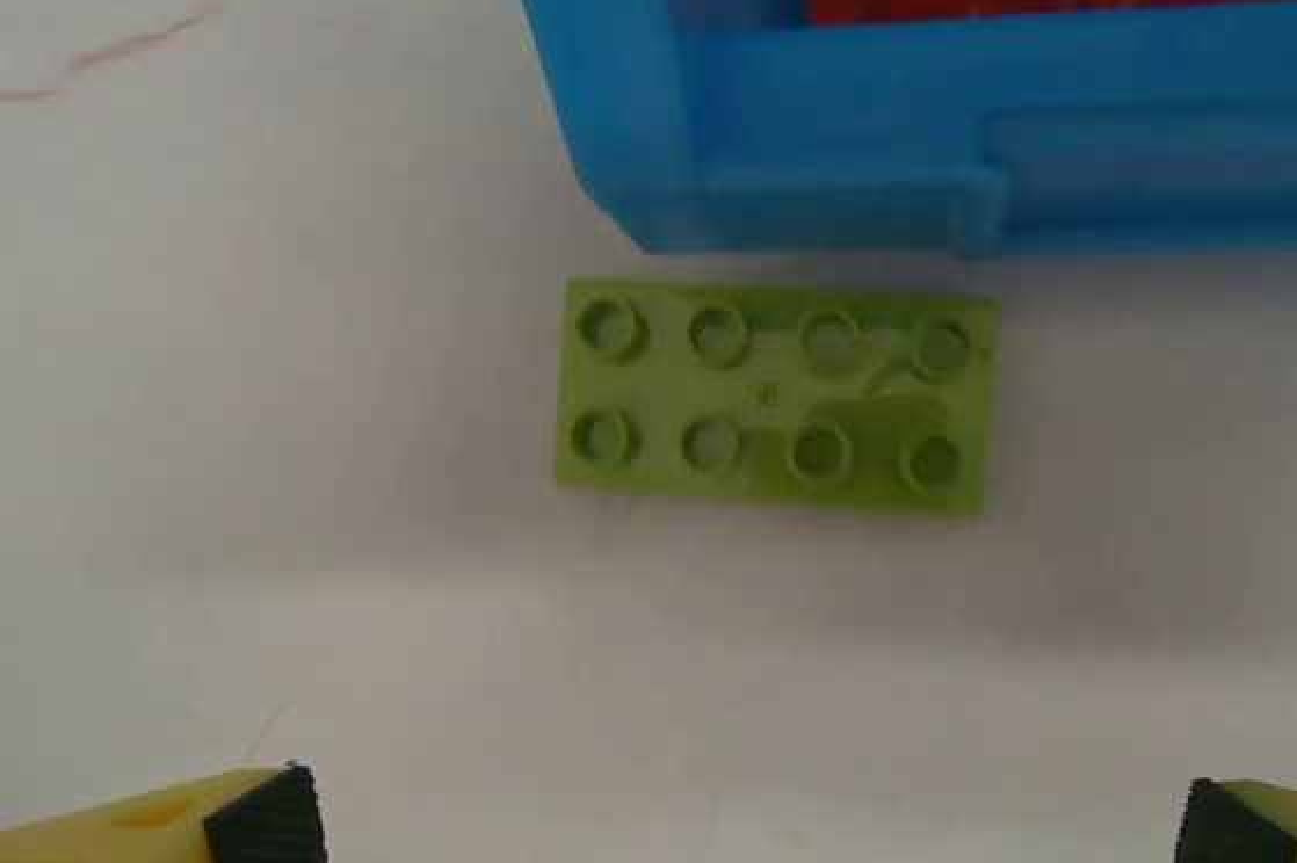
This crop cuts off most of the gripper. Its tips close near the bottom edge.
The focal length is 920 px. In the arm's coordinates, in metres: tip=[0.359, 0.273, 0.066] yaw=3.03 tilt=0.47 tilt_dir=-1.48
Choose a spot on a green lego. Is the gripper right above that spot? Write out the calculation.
Green lego: pixel (778, 393)
Where the gripper would land: (782, 711)
Gap right in the picture ≈ 0.001 m
Gap up in the picture ≈ 0.048 m
Picture right, in the arm's axes = (cos(yaw), sin(yaw)) = (cos(3.03), sin(3.03)) = (-0.994, 0.111)
Picture up, in the arm's axes = (-sin(yaw), cos(yaw)) = (-0.111, -0.994)
Move = gap right * picture right + gap up * picture up = 0.001 * (-0.994, 0.111) + 0.048 * (-0.111, -0.994) = (-0.006, -0.048) m
New position = tip + move = (0.359, 0.273) + (-0.006, -0.048) = (0.353, 0.225) m
Length of the move = sqrt((-0.006)^2 + (-0.048)^2) = 0.048 m
Lined up (within 0.02 m)? 0.048 >= 0.02, so no
